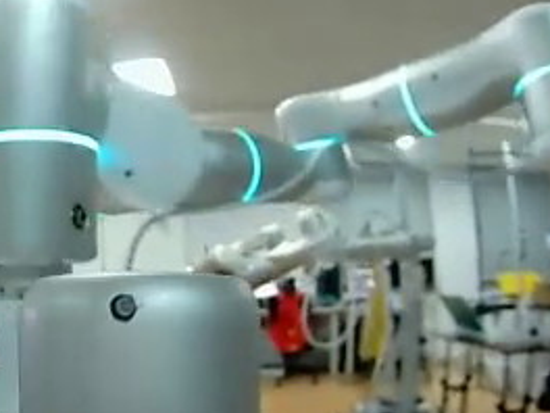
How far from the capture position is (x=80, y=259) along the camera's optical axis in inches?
9.39

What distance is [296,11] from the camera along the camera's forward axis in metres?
2.59

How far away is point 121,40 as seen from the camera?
2641 mm

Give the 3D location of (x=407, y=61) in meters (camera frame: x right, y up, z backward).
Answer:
(1.087, 1.137, -3.256)

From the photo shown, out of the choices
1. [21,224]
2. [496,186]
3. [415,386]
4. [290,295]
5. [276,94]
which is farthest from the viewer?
[496,186]

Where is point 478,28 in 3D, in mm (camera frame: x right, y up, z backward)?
(1501, 1264, -2713)

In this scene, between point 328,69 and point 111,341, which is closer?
point 111,341

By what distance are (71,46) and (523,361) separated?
4.06 meters

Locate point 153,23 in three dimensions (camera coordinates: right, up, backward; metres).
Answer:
(-0.686, 1.163, -2.533)

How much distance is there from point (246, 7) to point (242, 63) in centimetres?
70.2

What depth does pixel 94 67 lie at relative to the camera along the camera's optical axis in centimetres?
26.1

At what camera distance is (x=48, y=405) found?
0.212 feet

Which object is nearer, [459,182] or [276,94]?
[276,94]

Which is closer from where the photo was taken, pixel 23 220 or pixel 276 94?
pixel 23 220

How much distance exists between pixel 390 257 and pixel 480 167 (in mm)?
3752

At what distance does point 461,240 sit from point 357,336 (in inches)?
69.38

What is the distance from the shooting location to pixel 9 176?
21.1 cm

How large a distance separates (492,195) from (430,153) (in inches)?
40.23

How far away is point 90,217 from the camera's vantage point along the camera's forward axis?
0.25 metres

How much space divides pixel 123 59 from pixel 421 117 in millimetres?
2770

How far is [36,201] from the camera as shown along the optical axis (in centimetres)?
21.7

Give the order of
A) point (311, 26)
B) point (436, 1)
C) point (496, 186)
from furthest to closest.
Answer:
point (496, 186)
point (311, 26)
point (436, 1)

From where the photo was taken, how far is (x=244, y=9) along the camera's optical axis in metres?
2.52
